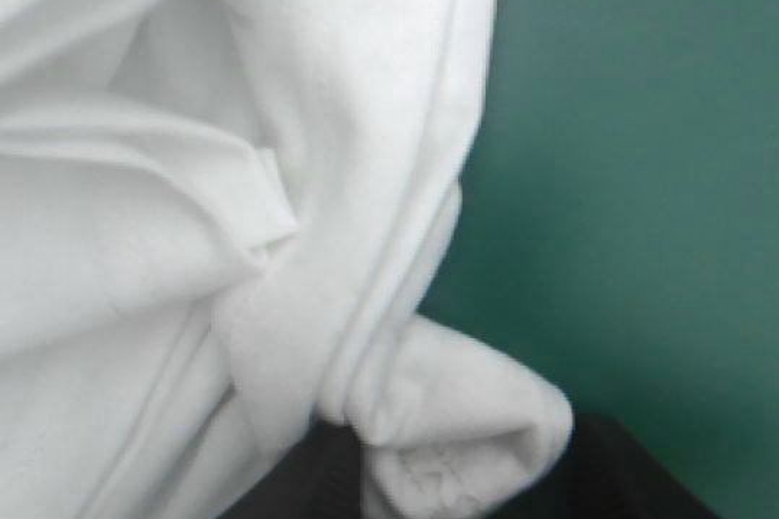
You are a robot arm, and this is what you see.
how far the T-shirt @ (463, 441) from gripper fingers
0.3in

